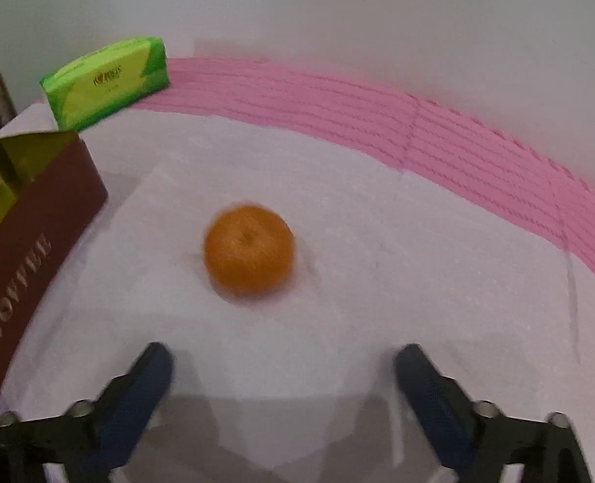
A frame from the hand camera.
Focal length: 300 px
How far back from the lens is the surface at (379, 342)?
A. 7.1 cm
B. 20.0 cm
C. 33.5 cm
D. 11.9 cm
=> D
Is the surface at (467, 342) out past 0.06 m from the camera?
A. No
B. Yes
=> B
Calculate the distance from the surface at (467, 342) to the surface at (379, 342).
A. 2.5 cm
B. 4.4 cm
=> B
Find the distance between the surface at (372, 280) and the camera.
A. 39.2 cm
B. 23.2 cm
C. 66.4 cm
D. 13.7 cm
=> D
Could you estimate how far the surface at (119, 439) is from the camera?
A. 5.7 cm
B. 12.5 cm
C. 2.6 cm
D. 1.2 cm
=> A
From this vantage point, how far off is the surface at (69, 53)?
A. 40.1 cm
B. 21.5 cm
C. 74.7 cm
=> A
